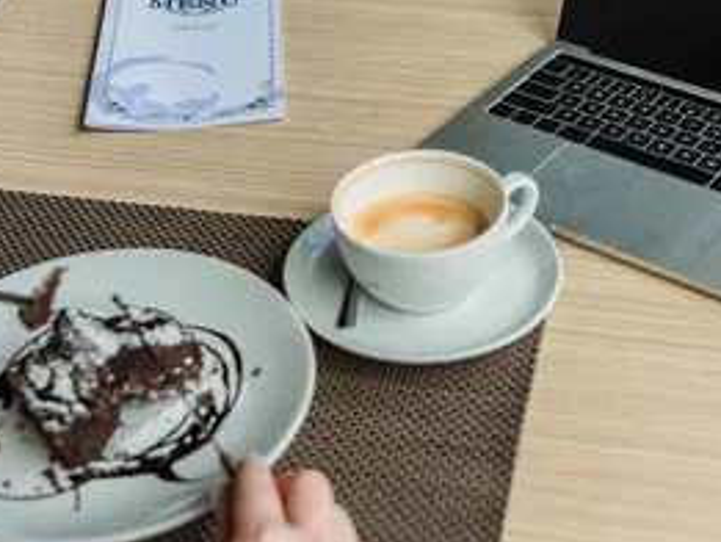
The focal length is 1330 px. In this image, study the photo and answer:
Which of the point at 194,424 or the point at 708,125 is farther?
the point at 708,125

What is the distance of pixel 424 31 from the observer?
3.37 ft

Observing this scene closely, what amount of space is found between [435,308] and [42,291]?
0.76 ft

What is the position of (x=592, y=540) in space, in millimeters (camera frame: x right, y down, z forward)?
(110, 127, 635)

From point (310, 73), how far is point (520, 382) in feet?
1.18

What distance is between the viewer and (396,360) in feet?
2.38

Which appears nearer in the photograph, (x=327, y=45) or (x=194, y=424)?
(x=194, y=424)

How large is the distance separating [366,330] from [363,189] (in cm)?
9

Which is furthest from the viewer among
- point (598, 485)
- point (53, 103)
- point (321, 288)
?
point (53, 103)

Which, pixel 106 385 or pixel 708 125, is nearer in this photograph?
pixel 106 385

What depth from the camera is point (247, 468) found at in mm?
648

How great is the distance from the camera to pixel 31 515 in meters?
0.66

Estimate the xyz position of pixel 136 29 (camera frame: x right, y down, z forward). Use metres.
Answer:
(-0.18, -0.19, 1.05)

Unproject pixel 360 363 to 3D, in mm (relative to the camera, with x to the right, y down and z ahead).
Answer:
(0, 51, 739)

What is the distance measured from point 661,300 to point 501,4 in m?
0.37

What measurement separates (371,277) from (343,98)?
252 millimetres

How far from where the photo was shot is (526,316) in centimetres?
75

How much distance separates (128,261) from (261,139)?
159 mm

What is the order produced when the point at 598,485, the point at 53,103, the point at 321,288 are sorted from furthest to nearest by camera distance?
the point at 53,103 → the point at 321,288 → the point at 598,485

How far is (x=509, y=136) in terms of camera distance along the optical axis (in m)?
0.90

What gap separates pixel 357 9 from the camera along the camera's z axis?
1.06 metres

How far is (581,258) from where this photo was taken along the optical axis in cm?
80

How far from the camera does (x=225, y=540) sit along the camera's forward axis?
64 cm
